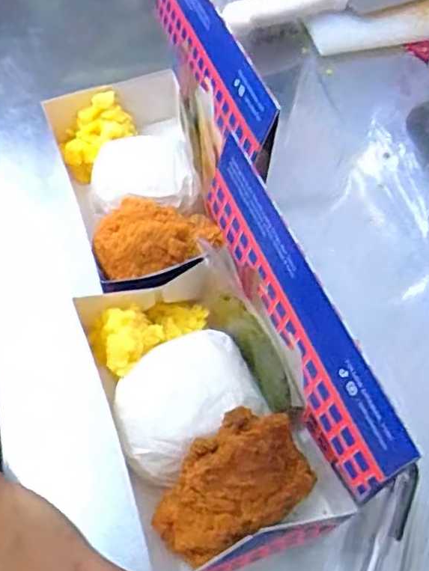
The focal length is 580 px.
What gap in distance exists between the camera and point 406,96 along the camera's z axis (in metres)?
0.553

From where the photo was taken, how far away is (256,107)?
0.324 meters

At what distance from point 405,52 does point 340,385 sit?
1.427ft

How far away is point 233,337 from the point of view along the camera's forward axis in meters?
0.385

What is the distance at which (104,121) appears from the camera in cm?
47.2

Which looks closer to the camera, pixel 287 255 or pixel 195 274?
pixel 287 255

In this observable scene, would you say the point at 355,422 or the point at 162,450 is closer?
the point at 355,422

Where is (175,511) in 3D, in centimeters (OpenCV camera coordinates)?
(-2.1, 12.4, 32.3)

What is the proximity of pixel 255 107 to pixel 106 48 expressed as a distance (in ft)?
2.832

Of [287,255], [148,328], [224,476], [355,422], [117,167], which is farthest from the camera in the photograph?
[117,167]

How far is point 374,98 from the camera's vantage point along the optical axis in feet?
1.857

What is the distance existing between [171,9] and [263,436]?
28.8 centimetres

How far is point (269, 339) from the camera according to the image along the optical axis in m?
0.351

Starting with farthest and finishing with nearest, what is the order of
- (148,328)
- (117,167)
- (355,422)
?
(117,167)
(148,328)
(355,422)

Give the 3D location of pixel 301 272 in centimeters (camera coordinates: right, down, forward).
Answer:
(4.0, -0.6, 26.7)

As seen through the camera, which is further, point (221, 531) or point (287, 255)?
point (221, 531)

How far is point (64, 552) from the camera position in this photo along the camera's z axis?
1.061ft

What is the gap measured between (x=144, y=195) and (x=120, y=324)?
0.354ft

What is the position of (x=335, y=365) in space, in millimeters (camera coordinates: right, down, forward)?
(51, 34, 251)

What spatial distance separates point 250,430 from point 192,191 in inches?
7.72

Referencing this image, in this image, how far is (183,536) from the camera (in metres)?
0.322

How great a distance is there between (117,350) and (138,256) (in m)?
0.066

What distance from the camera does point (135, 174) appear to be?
0.438 m
